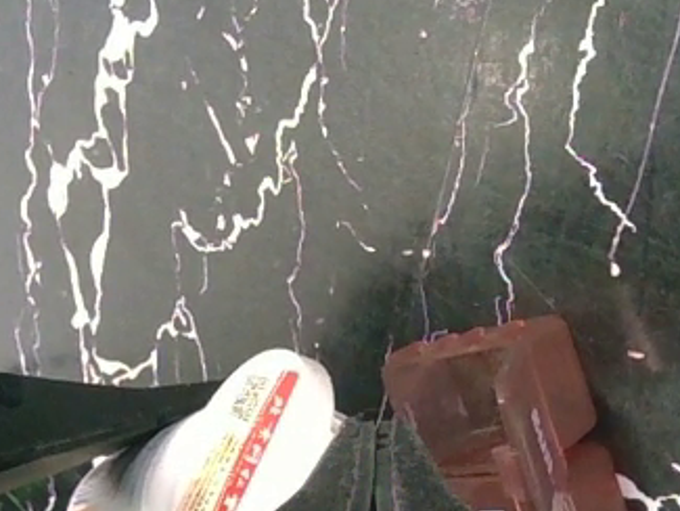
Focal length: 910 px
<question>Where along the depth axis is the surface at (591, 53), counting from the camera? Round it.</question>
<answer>17 centimeters</answer>
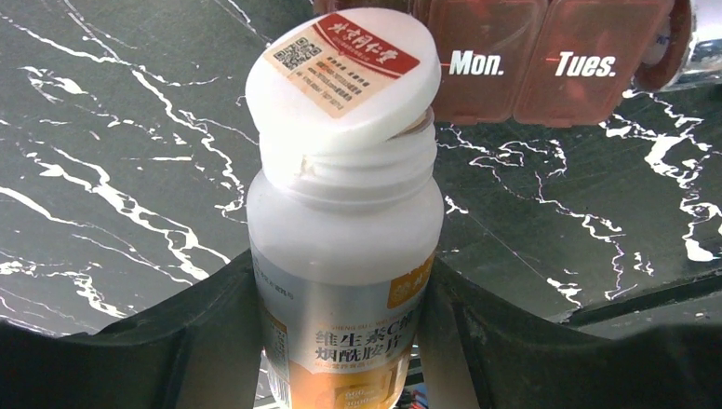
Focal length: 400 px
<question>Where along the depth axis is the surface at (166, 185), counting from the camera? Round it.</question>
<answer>18 centimeters</answer>
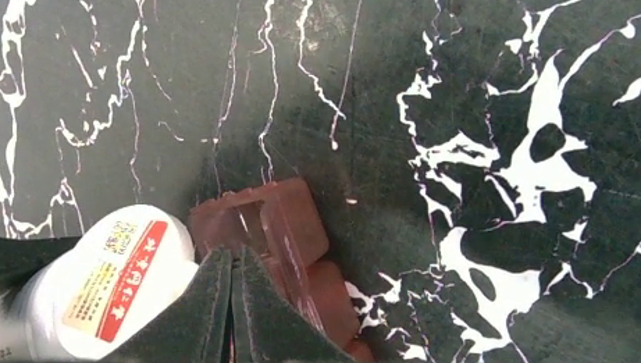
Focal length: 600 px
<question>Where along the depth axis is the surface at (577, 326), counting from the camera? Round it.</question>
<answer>16 centimeters</answer>
